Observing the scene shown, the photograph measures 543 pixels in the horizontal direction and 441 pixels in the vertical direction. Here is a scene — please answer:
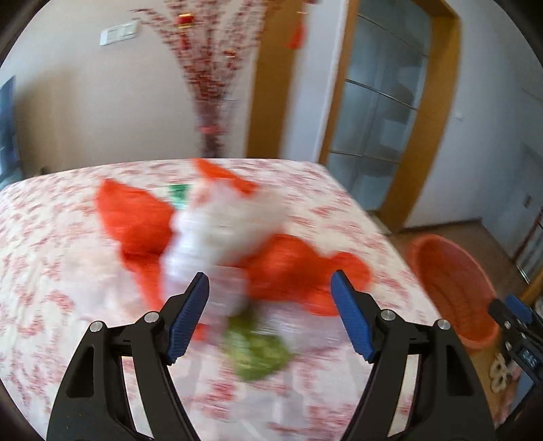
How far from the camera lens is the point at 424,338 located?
0.058 metres

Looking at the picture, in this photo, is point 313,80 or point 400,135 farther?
point 400,135

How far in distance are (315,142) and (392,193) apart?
3.613 feet

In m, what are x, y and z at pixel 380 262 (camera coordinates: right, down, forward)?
(0.162, 0.062, 0.274)

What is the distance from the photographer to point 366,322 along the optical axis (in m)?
0.070

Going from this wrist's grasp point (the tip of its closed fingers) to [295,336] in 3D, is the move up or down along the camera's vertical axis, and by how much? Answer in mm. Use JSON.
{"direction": "down", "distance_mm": 67}

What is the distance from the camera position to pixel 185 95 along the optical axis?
69.6cm

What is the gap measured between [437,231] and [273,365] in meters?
2.510

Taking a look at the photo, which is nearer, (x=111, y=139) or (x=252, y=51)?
(x=252, y=51)

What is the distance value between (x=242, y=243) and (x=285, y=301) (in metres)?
0.063

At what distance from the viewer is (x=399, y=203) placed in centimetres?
155.4

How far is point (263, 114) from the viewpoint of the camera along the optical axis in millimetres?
807

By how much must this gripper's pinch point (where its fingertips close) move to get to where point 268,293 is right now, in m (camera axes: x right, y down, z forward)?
(-0.002, 0.024, 0.030)

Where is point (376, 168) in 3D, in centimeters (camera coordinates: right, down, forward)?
(86.0, -42.6, 151.8)

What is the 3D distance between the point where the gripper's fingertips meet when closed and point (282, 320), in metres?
0.061

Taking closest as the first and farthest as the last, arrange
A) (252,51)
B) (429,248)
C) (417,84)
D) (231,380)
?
(231,380)
(429,248)
(252,51)
(417,84)

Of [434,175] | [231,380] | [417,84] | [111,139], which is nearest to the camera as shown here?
[231,380]

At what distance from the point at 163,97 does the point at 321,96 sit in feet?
2.276

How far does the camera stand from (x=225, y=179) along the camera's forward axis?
170 mm

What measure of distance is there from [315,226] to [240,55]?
506mm

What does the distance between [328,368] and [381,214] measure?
1.927 metres

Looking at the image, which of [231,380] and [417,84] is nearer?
[231,380]

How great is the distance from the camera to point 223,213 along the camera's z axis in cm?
15.6

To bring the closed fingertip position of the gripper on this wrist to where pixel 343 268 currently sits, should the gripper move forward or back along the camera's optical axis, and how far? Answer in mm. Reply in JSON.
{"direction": "forward", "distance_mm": 36}

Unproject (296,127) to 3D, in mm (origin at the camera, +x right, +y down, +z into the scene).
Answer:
(116, -425, 891)

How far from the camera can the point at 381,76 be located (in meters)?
1.033

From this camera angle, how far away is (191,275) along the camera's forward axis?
134 mm
